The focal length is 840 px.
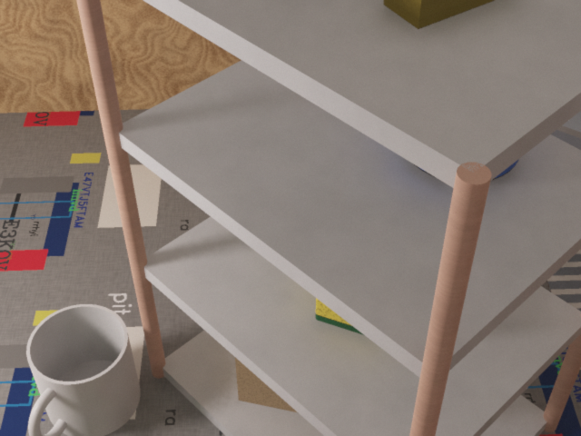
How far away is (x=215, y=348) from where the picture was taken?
0.844 m

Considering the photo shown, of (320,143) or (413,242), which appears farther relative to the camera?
(320,143)

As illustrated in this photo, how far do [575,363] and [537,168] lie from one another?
0.697 ft

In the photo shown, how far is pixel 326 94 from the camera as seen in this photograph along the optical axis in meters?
0.414

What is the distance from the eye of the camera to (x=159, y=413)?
80.6 cm

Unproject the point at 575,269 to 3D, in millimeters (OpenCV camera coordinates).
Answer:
(612, 110, 1807)

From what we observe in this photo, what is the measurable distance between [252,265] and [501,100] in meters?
0.362

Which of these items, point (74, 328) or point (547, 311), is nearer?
point (547, 311)

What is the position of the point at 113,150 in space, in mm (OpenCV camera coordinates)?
(-133, -51, 631)

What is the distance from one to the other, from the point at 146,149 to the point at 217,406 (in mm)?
297

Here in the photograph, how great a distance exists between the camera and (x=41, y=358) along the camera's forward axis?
2.581ft

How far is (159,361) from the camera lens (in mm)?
818

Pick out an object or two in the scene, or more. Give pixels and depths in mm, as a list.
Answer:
- mug [80,357]: 837 mm

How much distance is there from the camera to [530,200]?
0.568 metres

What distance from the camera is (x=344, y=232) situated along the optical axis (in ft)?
1.792

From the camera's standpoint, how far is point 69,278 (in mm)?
931

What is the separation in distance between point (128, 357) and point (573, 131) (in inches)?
49.56

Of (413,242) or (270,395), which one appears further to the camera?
(270,395)
